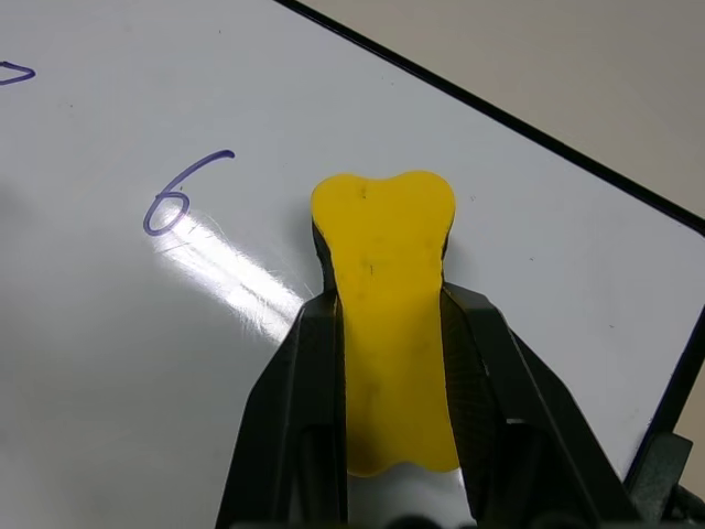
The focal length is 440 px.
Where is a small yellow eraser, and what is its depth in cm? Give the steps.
Position in the image: (386, 228)
Edges: (382, 180), (394, 463)
Size in pixels = √((394 − 382)² + (463 − 180)²) = 283 px
Actual size ≈ 6.6 cm
Depth = focal length × actual size ÷ size in pixels = 440 × 6.6 ÷ 283 = 10.3 cm
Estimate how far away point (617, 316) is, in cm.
12.1
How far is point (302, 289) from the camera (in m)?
0.126
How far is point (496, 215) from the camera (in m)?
0.132
